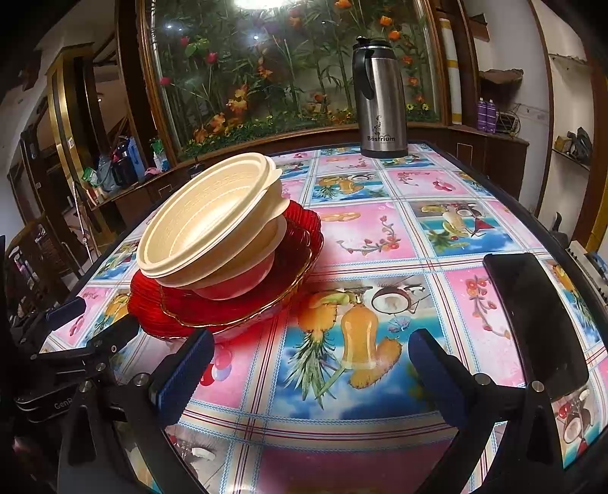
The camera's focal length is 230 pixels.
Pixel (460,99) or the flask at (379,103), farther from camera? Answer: pixel (460,99)
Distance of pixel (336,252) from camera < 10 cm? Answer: no
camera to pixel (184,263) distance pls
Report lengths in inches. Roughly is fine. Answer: 6 in
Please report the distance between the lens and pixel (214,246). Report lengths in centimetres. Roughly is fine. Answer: 14 cm
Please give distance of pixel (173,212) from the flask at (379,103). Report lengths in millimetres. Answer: 487 mm
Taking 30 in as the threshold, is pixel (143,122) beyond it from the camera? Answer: yes
